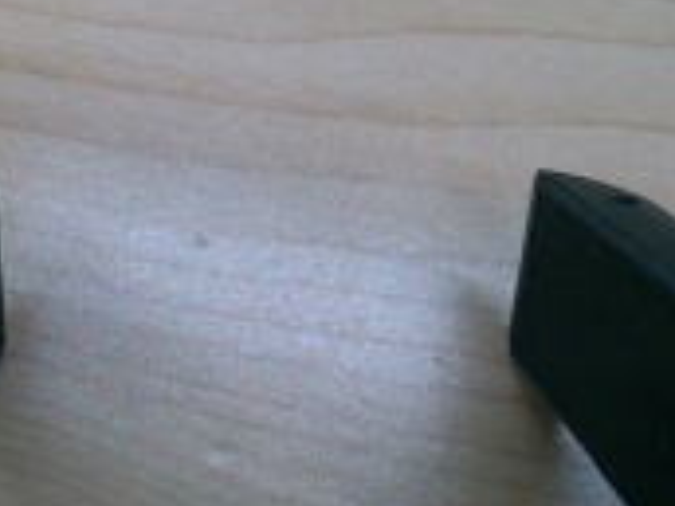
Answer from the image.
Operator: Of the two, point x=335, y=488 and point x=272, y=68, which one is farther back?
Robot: point x=272, y=68
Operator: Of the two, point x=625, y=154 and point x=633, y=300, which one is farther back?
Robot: point x=625, y=154
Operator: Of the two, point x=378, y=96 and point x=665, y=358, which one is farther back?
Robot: point x=378, y=96
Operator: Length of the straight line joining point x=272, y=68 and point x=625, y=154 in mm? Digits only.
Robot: 51
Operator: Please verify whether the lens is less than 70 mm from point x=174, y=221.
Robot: No
